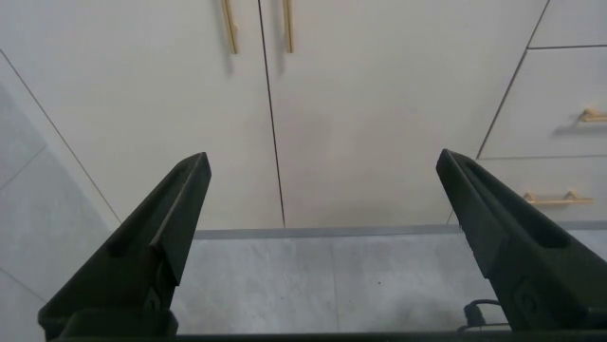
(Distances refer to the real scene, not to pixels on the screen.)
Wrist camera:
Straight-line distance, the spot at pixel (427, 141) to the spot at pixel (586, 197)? The distance is about 43.5 centimeters.
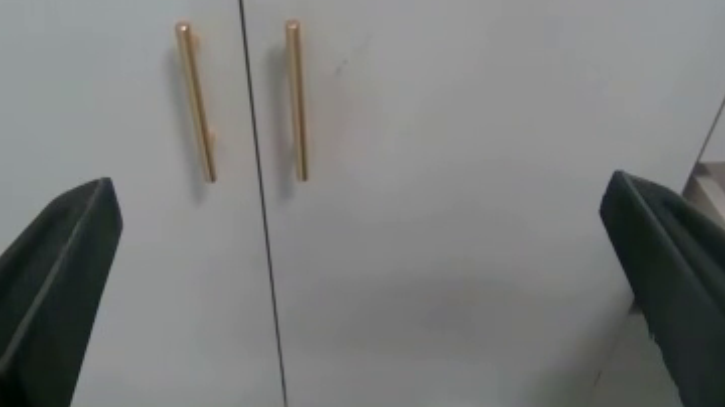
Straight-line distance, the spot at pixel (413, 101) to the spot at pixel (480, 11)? The distance is about 8.7 centimeters.
